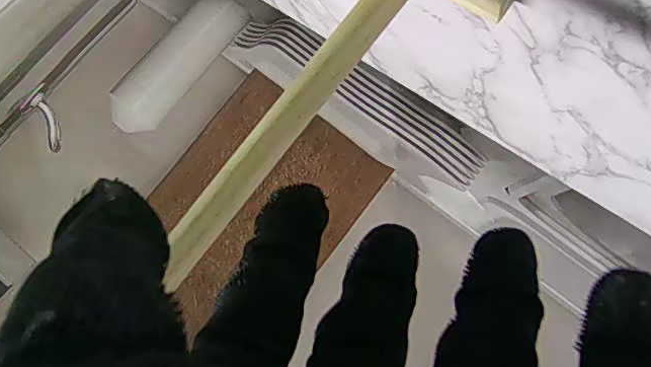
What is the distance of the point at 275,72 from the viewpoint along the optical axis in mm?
507

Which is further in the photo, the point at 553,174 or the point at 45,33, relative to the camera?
the point at 45,33

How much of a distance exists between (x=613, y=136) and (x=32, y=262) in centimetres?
46.5

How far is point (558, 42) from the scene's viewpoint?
255 mm

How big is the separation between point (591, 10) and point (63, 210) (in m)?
0.453

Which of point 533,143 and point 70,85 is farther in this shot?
point 70,85

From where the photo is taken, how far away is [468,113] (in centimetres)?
41.7

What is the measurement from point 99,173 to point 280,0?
22.9cm

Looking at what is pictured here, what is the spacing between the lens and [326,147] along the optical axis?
0.492 metres

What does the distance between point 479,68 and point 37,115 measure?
420mm

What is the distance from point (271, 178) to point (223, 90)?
9.9 centimetres

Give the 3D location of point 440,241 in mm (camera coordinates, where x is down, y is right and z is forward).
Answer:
(48, 96, 472)

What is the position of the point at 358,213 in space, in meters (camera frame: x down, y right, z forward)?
(0.025, 0.028, 0.481)

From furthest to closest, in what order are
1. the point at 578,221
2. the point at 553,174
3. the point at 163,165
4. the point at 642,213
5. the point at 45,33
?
1. the point at 45,33
2. the point at 163,165
3. the point at 578,221
4. the point at 553,174
5. the point at 642,213

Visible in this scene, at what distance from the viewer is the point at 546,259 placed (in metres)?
0.460

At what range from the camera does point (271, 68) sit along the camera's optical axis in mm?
508

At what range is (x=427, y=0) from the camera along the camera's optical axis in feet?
0.984

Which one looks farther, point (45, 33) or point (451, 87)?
point (45, 33)

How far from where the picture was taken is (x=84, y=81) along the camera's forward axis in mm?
531

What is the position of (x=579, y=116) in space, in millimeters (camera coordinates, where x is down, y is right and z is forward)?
(-38, 140, 309)

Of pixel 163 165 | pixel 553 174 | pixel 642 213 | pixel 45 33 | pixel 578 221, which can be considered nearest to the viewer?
pixel 642 213

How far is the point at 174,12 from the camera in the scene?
0.542 metres

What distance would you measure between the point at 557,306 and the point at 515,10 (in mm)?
285
